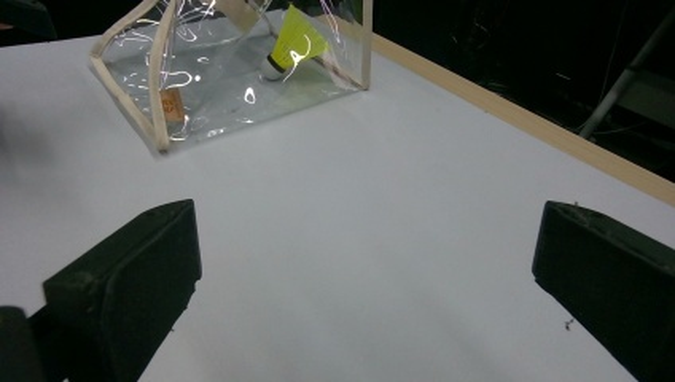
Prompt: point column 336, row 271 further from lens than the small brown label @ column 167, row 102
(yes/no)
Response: No

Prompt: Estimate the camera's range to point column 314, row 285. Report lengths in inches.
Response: Point column 314, row 285 sits about 8.9 inches away.

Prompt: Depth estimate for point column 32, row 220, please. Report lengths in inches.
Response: It's about 9.5 inches away.

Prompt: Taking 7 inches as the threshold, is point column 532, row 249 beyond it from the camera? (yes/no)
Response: Yes

